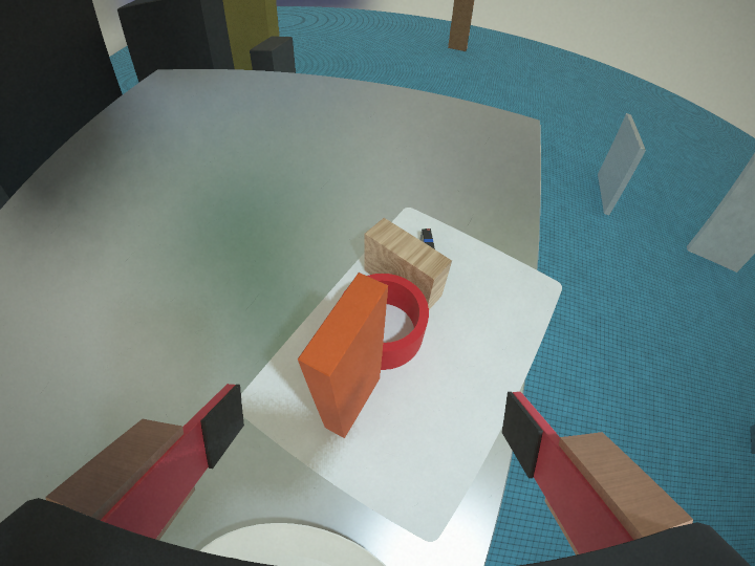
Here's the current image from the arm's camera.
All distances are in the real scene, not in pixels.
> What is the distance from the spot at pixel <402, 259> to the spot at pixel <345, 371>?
7.4 inches
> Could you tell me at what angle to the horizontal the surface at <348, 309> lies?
0 degrees
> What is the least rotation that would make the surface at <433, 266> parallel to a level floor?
0 degrees
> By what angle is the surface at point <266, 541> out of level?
32 degrees
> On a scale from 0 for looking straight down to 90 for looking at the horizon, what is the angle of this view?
35 degrees
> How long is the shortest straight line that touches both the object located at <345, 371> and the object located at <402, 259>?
3.9 inches
